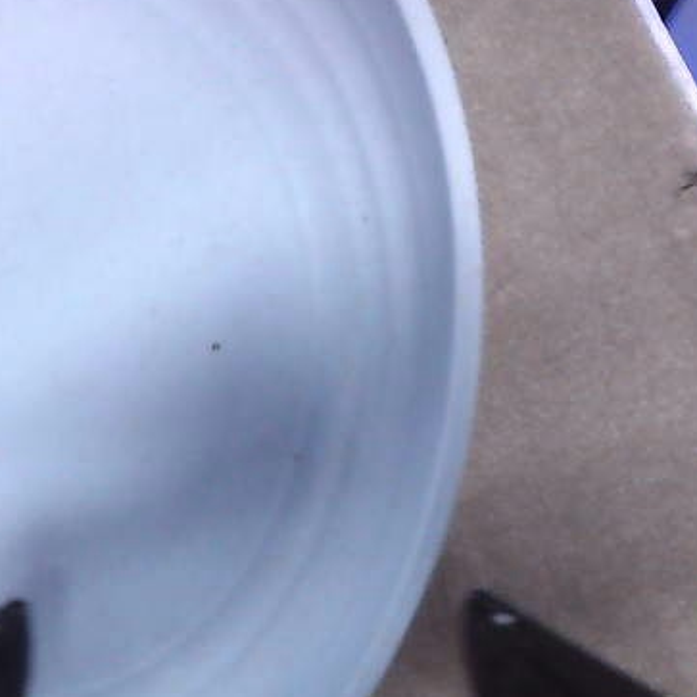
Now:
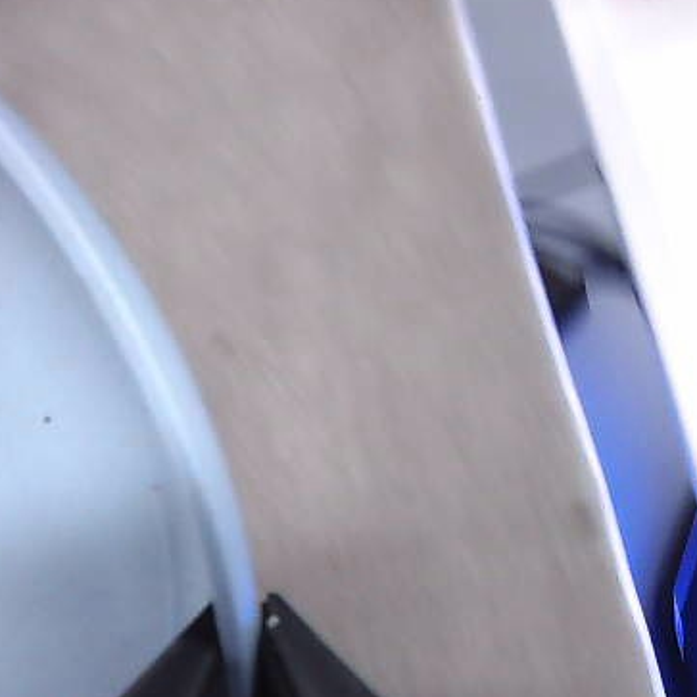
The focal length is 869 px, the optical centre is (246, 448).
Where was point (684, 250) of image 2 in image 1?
out of view
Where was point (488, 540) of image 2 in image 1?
[589, 237]
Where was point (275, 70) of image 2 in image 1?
out of view
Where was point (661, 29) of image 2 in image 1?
out of view
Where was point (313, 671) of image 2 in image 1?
on the gripper
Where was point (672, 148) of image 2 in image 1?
out of view
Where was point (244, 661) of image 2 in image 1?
on the gripper
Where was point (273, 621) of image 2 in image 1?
on the gripper
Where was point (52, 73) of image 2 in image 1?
out of view
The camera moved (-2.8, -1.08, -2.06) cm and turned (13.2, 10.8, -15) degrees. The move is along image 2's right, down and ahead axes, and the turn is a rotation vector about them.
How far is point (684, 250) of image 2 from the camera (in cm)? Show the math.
In image 1: out of view, so can't triangulate
Depth by eye ≈ 30.4 cm
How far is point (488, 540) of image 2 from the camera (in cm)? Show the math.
In image 1: (589, 237)
Lens distortion: small
Corrected for the turn = (589, 237) rotated by (-13.2, -10.8, 15) degrees = (422, 513)
Parallax in x = 422 − 488 = -66 px
Pixels from centre = 422 − 246 = 176 px
Depth = (focal length × move right − pixels from centre × move ahead) / parallax = (869 × (-2.8) − 176 × (-2.06)) / (-66) = (-2433.2 − (-362.56)) / (-66) = -2070.64 / (-66) = 31.4 cm
